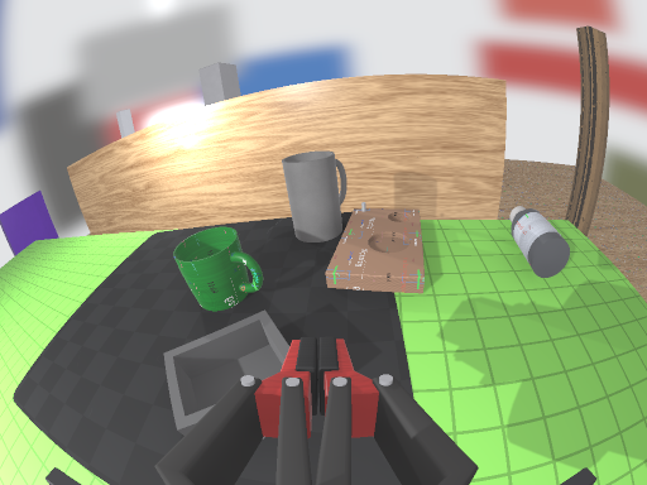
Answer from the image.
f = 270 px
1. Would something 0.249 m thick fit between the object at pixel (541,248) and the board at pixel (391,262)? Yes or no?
no
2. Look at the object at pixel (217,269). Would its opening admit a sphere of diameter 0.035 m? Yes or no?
yes
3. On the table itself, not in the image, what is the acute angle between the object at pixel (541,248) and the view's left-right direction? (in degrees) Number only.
75
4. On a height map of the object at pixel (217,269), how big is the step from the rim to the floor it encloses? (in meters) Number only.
0.061
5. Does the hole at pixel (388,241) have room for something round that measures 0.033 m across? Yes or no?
yes
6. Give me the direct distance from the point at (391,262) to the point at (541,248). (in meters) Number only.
0.170
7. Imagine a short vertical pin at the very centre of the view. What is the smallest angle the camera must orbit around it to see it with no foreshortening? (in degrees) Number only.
29
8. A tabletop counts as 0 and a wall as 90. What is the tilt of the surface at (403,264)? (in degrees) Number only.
0
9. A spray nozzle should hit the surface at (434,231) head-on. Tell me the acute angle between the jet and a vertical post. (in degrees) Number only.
0
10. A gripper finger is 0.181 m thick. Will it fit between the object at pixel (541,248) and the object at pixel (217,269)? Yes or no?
yes
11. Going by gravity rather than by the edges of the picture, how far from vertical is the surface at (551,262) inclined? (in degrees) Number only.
0
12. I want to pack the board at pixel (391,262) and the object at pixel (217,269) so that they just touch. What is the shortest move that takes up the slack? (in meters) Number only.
0.063
